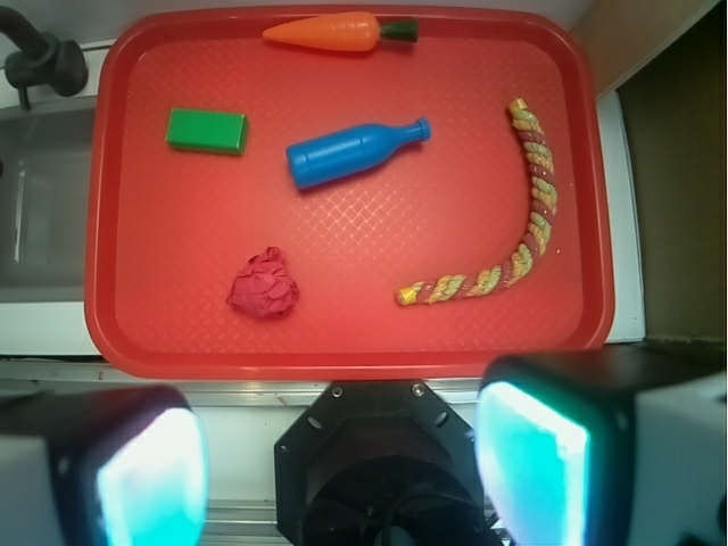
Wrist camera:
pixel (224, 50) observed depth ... 0.302m
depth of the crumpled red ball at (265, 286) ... 0.249m
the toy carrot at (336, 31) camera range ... 0.286m
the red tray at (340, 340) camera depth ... 0.284m
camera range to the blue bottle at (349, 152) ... 0.266m
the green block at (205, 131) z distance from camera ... 0.283m
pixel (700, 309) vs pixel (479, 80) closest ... Pixel (700, 309)
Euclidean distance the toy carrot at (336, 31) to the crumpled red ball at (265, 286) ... 0.208m
